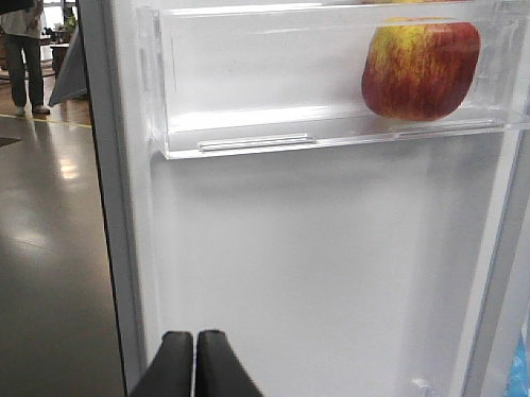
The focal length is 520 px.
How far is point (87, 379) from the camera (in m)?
1.805
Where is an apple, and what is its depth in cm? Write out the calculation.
Pixel: (420, 69)
Edges: (366, 61), (472, 75)
Apparent span = √((472 - 366)² + (75 - 61)²) = 107 px
Physical span ≈ 6.8 cm
Depth = focal length × physical span / apparent span = 520 × 6.8 / 107 = 33.0 cm
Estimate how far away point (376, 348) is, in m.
0.540
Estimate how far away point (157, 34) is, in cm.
34.3
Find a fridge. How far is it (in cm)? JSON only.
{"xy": [356, 243], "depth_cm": 48.3}
